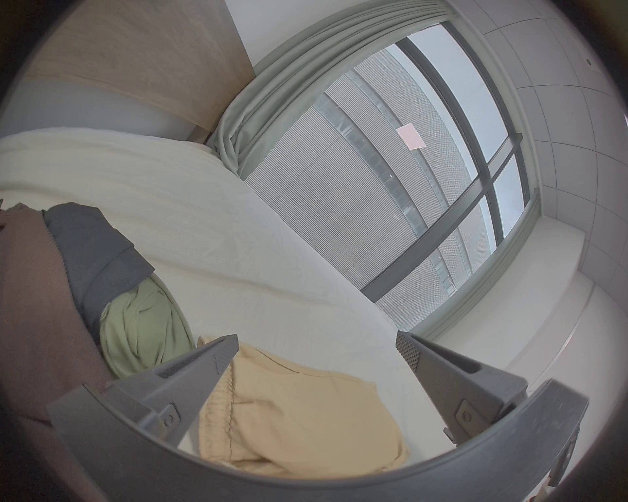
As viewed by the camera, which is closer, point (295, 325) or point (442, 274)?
point (295, 325)

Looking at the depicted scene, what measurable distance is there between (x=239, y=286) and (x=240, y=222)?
0.874 feet

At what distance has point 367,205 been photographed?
1134mm

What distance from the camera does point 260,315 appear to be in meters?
0.295

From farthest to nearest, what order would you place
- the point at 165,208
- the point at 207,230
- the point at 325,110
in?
1. the point at 325,110
2. the point at 207,230
3. the point at 165,208

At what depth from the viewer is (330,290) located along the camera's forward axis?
2.371 feet

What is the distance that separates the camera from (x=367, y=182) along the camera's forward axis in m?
1.068

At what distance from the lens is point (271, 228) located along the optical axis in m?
0.693

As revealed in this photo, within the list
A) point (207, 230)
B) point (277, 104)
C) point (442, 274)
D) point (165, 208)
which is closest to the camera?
point (165, 208)

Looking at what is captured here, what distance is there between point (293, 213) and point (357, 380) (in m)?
0.964

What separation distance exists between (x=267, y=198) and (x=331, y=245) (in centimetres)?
54.5

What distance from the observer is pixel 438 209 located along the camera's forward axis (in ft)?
3.980

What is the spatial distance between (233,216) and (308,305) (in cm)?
34.9

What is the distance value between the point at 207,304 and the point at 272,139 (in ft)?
2.927

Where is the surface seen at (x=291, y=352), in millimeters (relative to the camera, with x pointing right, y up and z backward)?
(-41, -186, -286)

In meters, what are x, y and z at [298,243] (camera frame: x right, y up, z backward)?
(-0.079, 0.041, -0.862)

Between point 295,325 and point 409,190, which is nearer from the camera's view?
point 295,325

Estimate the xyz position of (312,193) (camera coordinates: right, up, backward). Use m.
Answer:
(-0.007, 0.373, -1.059)

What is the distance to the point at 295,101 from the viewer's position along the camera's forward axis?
26.90 inches

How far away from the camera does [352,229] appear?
1.195 metres

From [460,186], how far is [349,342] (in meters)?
1.612

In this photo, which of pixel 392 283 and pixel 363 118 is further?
pixel 392 283

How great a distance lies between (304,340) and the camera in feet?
1.117
